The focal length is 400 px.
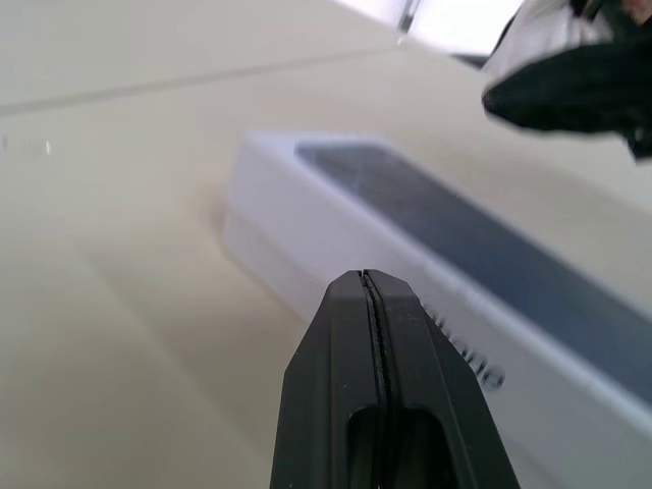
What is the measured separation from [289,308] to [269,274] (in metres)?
0.014

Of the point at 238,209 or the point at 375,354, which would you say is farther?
the point at 238,209

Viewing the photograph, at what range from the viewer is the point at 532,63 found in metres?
0.154

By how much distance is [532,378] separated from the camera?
0.296ft

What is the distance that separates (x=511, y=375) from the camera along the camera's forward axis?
0.093 metres

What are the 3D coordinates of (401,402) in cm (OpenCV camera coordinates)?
(1.1, 2.3, 5.7)

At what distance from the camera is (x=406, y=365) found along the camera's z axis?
0.062 m

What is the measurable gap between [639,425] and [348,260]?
0.078 meters

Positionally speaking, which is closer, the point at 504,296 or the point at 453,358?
the point at 453,358

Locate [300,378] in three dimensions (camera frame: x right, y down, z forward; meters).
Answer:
(-0.004, 0.021, 0.063)

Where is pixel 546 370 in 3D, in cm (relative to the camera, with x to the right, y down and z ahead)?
(4.9, 2.8, 8.7)

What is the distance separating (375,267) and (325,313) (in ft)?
0.129

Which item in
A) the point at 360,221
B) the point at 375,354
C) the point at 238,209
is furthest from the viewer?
the point at 238,209

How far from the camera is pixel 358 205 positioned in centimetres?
9.7

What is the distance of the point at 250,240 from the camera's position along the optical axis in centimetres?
14.5

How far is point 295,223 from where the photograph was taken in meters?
0.123

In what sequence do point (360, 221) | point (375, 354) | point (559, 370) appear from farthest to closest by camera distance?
1. point (360, 221)
2. point (559, 370)
3. point (375, 354)

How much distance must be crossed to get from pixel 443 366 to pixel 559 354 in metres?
0.037

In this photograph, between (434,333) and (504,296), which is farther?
(504,296)

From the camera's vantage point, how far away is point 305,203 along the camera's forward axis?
0.119 meters

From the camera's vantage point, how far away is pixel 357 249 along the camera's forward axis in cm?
11.4

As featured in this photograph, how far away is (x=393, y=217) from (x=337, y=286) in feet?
0.082

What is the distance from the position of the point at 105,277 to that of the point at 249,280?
0.049m
